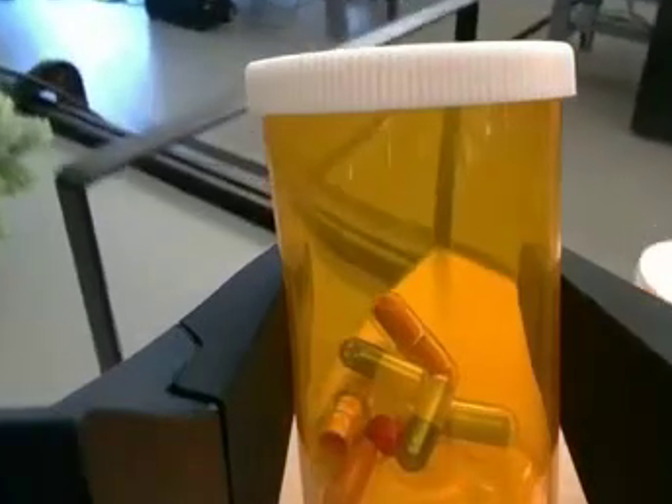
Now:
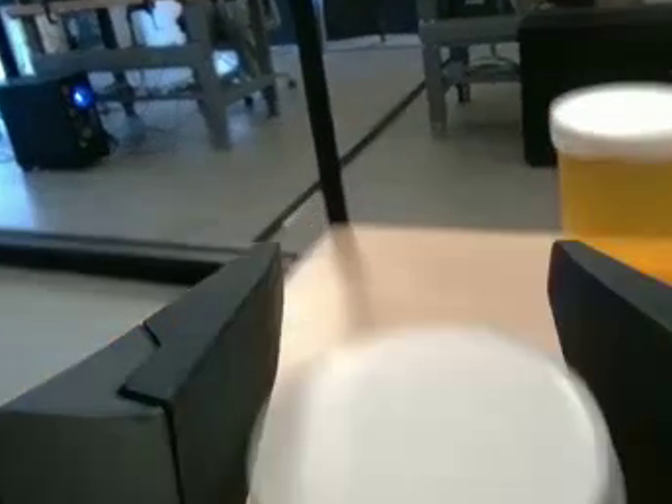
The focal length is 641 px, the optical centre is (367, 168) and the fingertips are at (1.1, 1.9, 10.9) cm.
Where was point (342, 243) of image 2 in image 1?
[442, 266]
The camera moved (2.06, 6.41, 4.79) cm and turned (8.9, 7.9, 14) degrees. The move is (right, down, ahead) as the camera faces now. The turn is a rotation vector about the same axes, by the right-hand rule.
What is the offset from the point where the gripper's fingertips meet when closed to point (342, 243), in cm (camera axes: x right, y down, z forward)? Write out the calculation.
In image 1: (442, 266)
Lens distortion: small
With the camera's turn undone = (442, 266) rotated by (-8.9, -7.9, -14) degrees = (389, 358)
Parallax in y = 358 − 243 = 115 px
Pixels from centre = 358 − 168 = 190 px
Depth = (focal length × move down − pixels from centre × move ahead) ÷ parallax = (641 × 6.41 − 190 × 4.79) ÷ 115 = (4108.81 − 910.1) ÷ 115 = 3198.71 ÷ 115 = 27.8 cm
Right of the camera = (x − centre x) × depth ÷ focal length = (342 − 367) × 27.8 ÷ 641 = -1.1 cm
Down from the camera = (y − centre y) × depth ÷ focal length = (243 − 168) × 27.8 ÷ 641 = 3.3 cm
From the fingertips = (right, down, depth) − fingertips = (-1.1, 3.3, 27.8) − (1.1, 1.9, 10.9) = (-2.2, 1.4, 16.9) cm
Would closing now pinch that exact spot? no
